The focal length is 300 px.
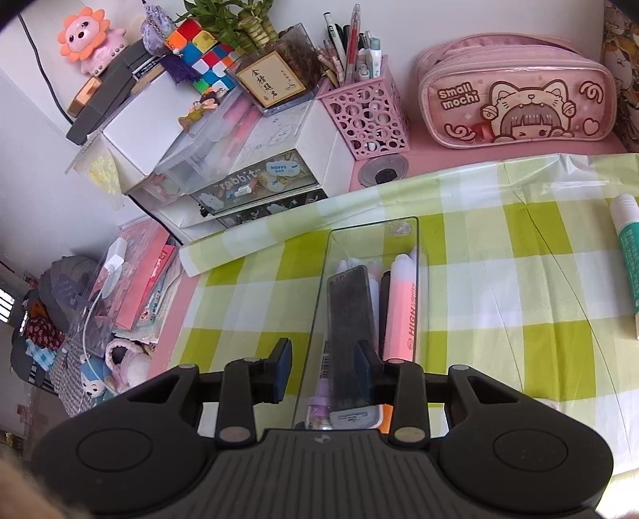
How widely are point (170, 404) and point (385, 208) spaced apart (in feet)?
0.793

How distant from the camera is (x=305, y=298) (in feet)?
0.900

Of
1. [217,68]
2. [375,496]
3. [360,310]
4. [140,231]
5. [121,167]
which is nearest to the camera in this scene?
[375,496]

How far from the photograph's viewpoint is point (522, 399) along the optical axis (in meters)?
0.061

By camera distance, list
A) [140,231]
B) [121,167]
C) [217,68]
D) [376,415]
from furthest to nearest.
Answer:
[140,231] > [217,68] > [121,167] > [376,415]

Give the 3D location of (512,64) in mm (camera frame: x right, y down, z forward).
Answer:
(165, -184, 166)

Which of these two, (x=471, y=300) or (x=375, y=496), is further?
(x=471, y=300)

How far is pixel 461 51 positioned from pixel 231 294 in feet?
1.162

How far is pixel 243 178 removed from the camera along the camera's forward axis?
0.900 ft

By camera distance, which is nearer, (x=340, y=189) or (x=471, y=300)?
(x=471, y=300)

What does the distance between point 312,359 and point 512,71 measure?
1.007 feet

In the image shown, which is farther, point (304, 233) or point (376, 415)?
point (304, 233)

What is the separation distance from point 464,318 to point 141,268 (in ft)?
1.905

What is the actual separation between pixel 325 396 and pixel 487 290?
13.8 centimetres

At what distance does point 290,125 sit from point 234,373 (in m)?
0.248

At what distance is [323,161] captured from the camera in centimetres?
27.4

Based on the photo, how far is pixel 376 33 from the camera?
0.244 m

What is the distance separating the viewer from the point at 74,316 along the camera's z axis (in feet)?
1.664

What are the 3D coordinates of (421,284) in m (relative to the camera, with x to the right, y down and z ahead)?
(0.071, 0.005, 0.204)

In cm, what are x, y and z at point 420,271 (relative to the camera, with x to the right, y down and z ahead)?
(6.8, -0.4, 19.9)

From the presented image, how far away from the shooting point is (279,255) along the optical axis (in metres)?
0.318

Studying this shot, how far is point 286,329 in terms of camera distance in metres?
0.267

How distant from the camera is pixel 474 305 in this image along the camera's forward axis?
7.76 inches
